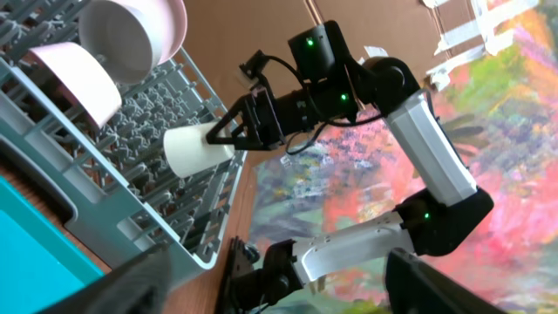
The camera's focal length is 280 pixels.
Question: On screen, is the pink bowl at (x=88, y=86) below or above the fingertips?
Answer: Above.

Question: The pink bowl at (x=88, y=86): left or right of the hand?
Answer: Left.

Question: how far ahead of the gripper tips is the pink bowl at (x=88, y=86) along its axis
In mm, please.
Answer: 271 millimeters.

